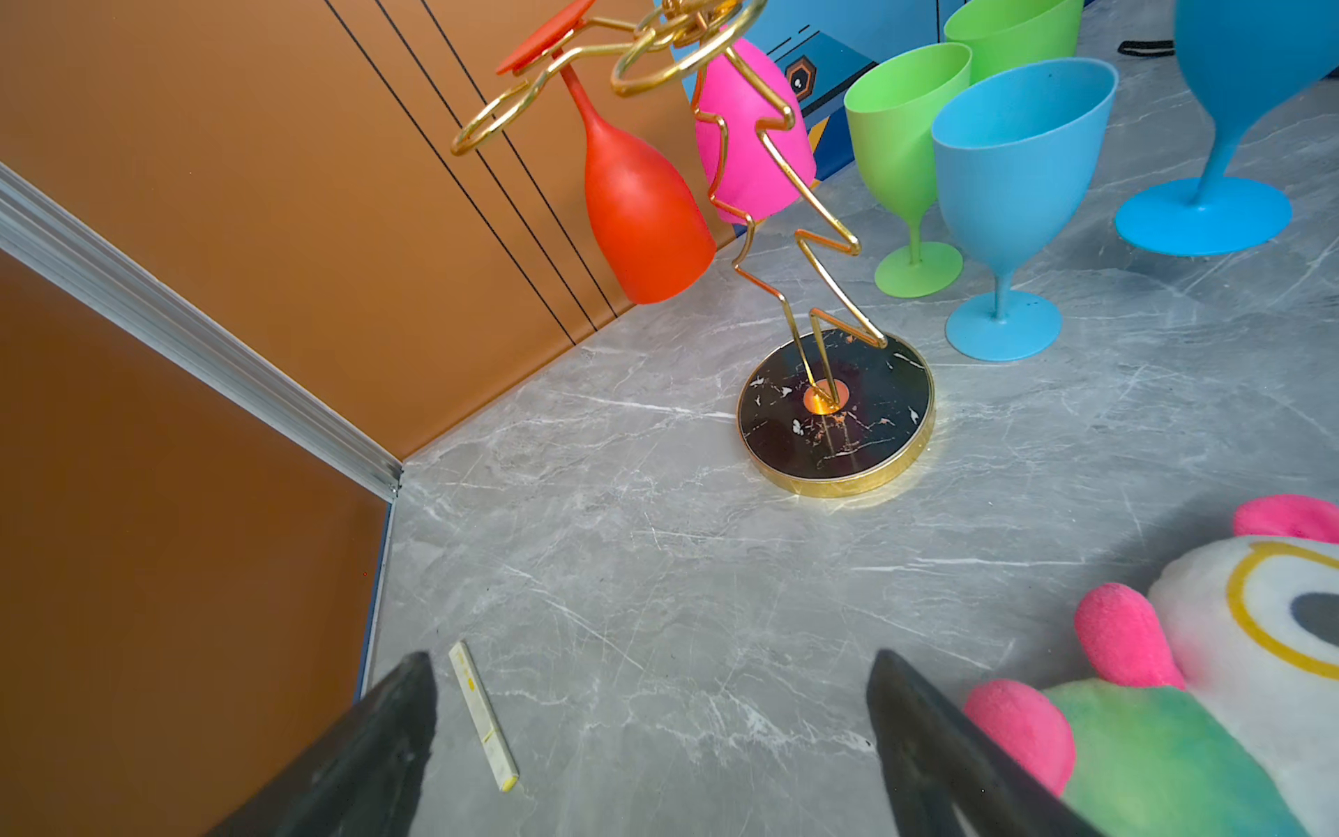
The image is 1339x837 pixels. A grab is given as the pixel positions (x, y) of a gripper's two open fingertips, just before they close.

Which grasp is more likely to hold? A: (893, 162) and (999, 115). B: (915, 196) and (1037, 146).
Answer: B

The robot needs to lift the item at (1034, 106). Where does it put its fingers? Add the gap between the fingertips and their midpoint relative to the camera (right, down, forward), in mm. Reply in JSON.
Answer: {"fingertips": [[925, 189], [1115, 154]], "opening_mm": 90, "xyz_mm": [215, -132, 281]}

